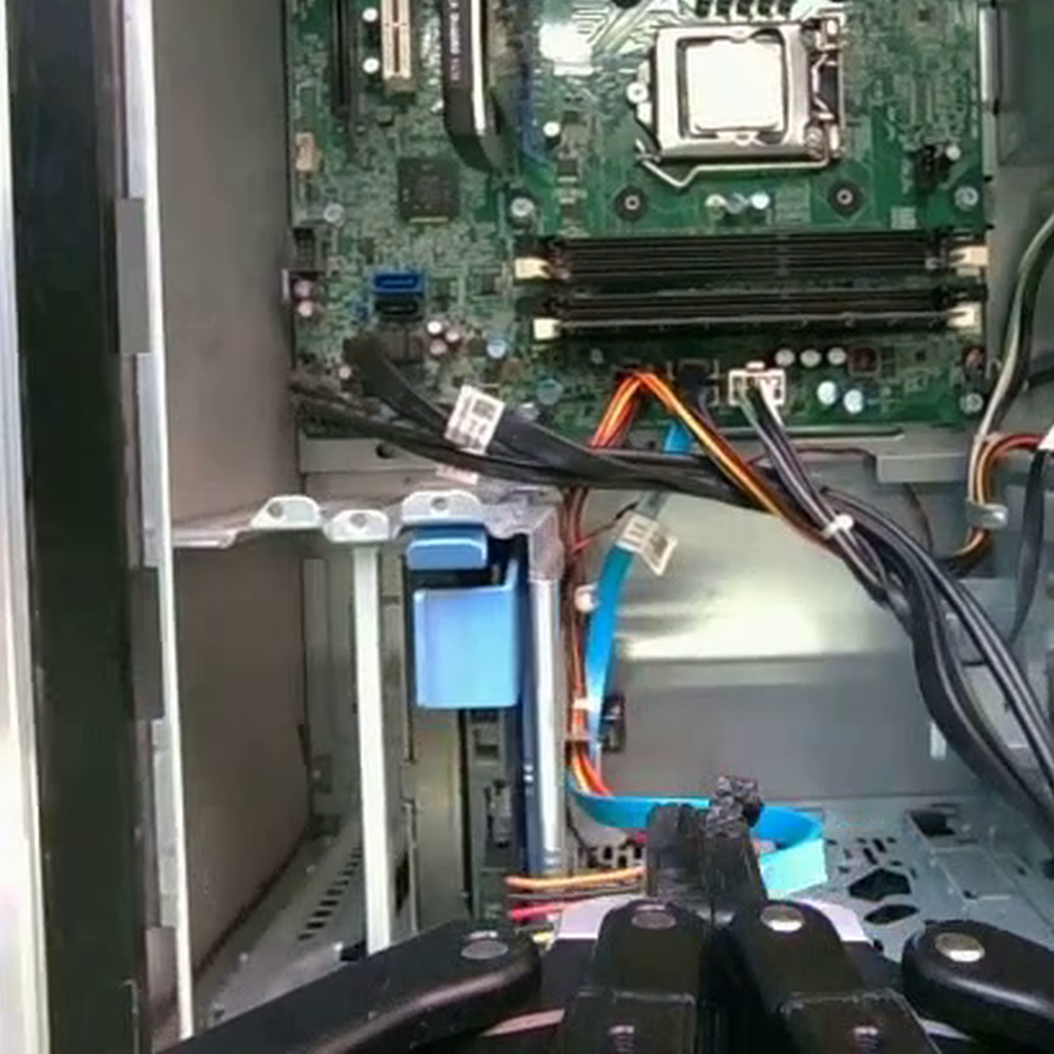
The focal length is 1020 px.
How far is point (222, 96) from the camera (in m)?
0.303
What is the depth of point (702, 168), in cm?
35.6
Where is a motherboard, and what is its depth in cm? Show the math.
Location: (632, 76)
Edge pixels: (292, 123), (980, 123)
Size in pixels = 980 - 292 = 688 px
True size ≈ 24.4 cm
Distance from the camera = focal length · true size / size in pixels = 1020 · 24.4 / 688 = 36.2 cm
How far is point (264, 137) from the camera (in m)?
0.339
